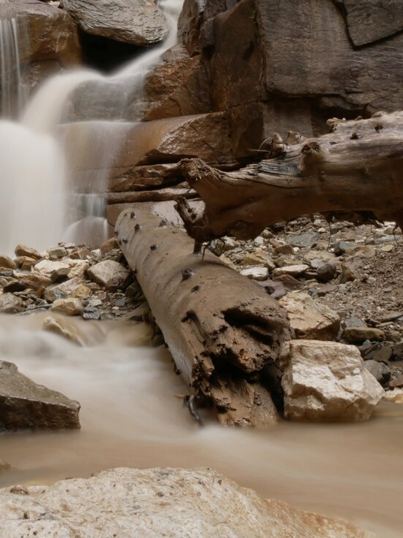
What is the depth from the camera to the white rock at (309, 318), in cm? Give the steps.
Edge pixels: (279, 299), (336, 339)
Physical size across the view ≈ 39.4 cm
Size in pixels = √((336 − 279)² + (339 − 299)²) = 70 px
Focal length ≈ 600 px
Depth = focal length × physical size ÷ size in pixels = 600 × 39.4 ÷ 70 = 337.7 cm
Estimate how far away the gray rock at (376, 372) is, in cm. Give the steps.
Edge pixels: (367, 359), (388, 383)
Physical size across the view ≈ 16.0 cm
Size in pixels = √((388 − 367)² + (383 − 359)²) = 32 px
Depth = focal length × physical size ÷ size in pixels = 600 × 16.0 ÷ 32 = 300.0 cm
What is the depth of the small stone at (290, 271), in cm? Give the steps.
Edge pixels: (272, 271), (308, 269)
Physical size across the view ≈ 30.1 cm
Size in pixels = √((308 − 272)² + (271 − 269)²) = 36 px
Depth = focal length × physical size ÷ size in pixels = 600 × 30.1 ÷ 36 = 501.7 cm
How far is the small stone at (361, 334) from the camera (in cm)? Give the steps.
Edge pixels: (342, 335), (385, 335)
Physical size across the view ≈ 25.6 cm
Size in pixels = 385 − 342 = 43 px
Depth = focal length × physical size ÷ size in pixels = 600 × 25.6 ÷ 43 = 357.2 cm
